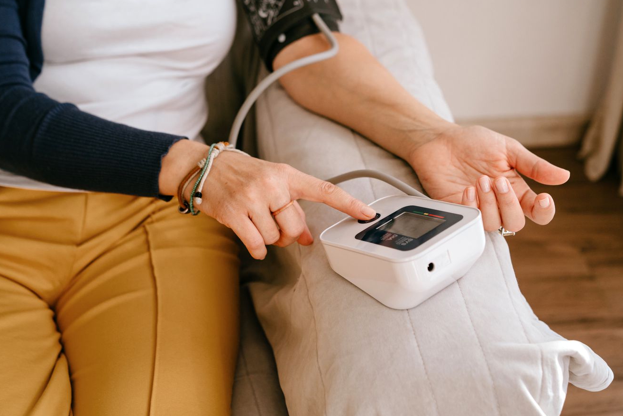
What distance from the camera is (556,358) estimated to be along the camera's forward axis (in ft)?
1.58

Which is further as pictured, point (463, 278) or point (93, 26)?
point (93, 26)

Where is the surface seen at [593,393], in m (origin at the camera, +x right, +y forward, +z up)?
(0.57, 1.06, -0.38)

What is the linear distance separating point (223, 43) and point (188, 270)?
0.39m

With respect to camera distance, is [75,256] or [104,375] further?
[75,256]

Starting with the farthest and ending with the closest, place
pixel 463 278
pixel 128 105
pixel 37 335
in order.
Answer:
pixel 128 105 → pixel 37 335 → pixel 463 278

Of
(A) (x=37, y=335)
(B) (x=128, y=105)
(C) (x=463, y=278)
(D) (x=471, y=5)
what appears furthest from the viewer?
(D) (x=471, y=5)

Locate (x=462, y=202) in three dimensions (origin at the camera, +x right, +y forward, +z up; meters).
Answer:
(0.17, 0.60, 0.01)

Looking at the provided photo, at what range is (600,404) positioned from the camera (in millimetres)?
1044

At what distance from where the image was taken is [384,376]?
1.56 feet

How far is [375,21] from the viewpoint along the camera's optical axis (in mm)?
934

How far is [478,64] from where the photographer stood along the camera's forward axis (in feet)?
5.24

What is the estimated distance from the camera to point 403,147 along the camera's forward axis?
27.2 inches

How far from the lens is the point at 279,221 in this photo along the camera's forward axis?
1.97 ft

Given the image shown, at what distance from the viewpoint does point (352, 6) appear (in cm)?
96

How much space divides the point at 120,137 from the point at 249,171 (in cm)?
19

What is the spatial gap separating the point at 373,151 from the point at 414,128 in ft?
0.21

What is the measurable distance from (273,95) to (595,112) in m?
1.24

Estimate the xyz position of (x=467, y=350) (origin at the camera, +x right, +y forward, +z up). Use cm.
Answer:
(14, 48, -13)

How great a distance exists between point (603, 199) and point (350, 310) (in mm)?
1307

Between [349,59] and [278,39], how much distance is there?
0.13m

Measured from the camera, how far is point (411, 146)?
681mm

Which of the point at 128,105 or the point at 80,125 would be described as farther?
the point at 128,105
